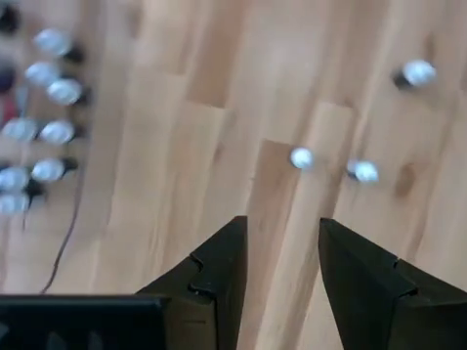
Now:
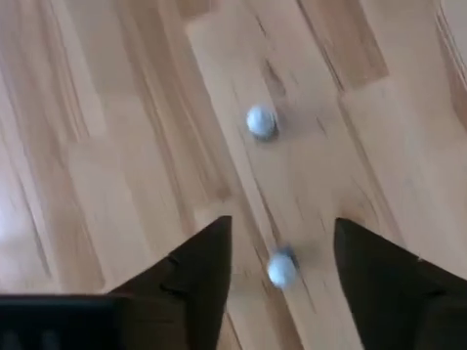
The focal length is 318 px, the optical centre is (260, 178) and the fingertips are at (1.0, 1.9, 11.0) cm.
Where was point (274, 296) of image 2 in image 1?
[334, 179]
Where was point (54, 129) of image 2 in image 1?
out of view
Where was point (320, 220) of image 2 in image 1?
[394, 159]
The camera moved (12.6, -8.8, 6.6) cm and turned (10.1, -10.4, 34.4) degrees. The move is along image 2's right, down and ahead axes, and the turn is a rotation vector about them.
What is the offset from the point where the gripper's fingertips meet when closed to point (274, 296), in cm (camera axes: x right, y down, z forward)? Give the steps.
In image 1: (334, 179)
Lens distortion: small
Corrected for the turn = (334, 179) rotated by (-10.1, 10.4, -34.4) degrees = (399, 171)
Disparity in x = 399 - 274 = 125 px
Pixels from centre = 399 - 260 = 139 px
Depth = (focal length * move right - pixels from centre * move ahead) / disparity = (318 * 12.6 - 139 * 6.6) / 125 = (4006.8 - 917.4) / 125 = 3089.4 / 125 = 24.7 cm
Right of the camera = (x - centre x) * depth / focal length = (274 - 260) * 24.7 / 318 = 1.1 cm
Down from the camera = (y - centre y) * depth / focal length = (296 - 178) * 24.7 / 318 = 9.2 cm
From the fingertips = (right, down, depth) - fingertips = (1.1, 9.2, 24.7) - (1.0, 1.9, 11.0) = (0.1, 7.3, 13.7) cm
Between the fingers? no
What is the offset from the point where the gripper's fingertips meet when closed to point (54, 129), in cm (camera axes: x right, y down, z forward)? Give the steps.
In image 1: out of view, so can't triangulate
Depth: about 26.3 cm
Right of the camera: about -17.3 cm
Down from the camera: about -4.1 cm
From the fingertips = (right, down, depth) - fingertips = (-17.3, -4.1, 26.3) - (1.0, 1.9, 11.0) = (-18.3, -6.0, 15.3) cm
Between the fingers? no
